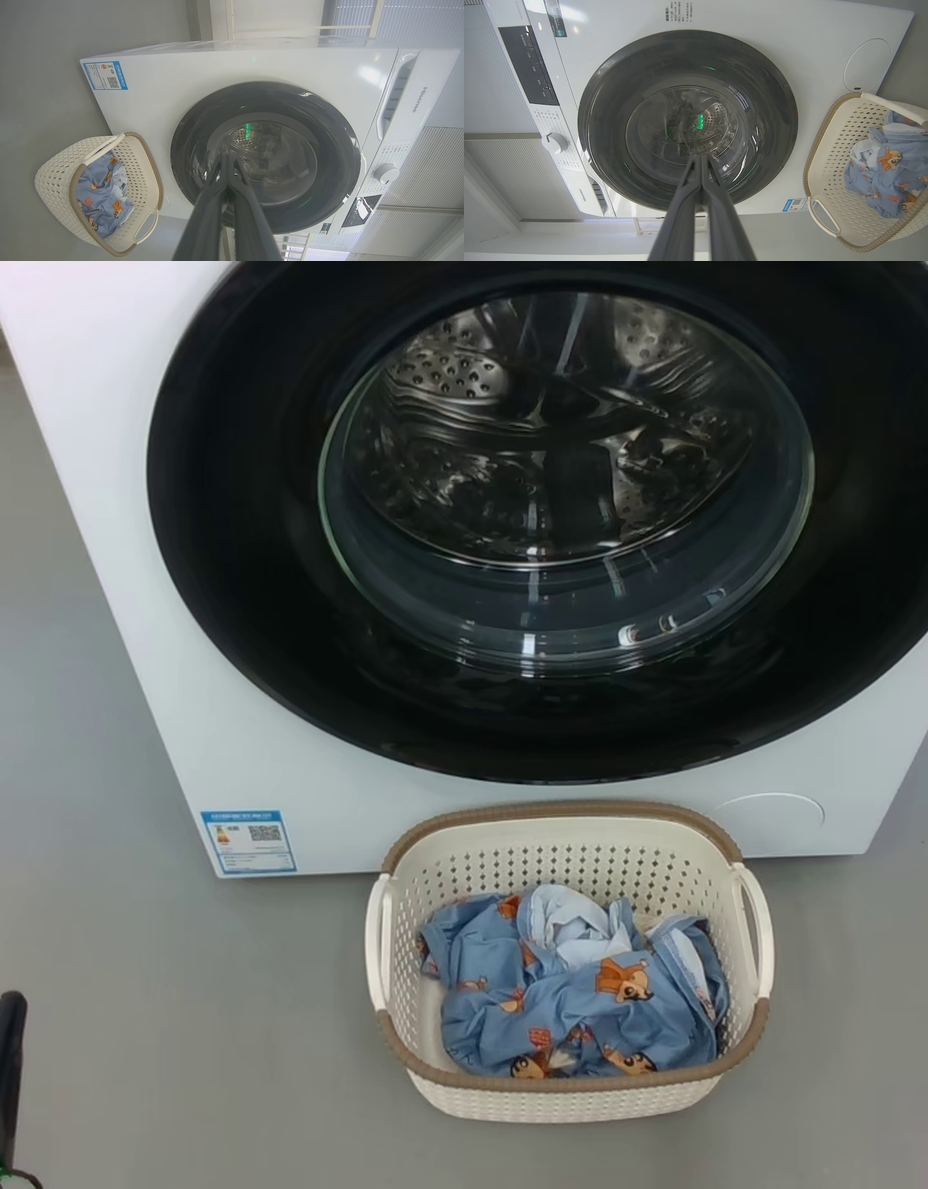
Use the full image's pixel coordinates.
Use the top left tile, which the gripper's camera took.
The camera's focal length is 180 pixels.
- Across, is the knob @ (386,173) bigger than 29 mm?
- yes
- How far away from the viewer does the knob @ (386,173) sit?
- approx. 408 mm
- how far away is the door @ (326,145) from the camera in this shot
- approx. 385 mm
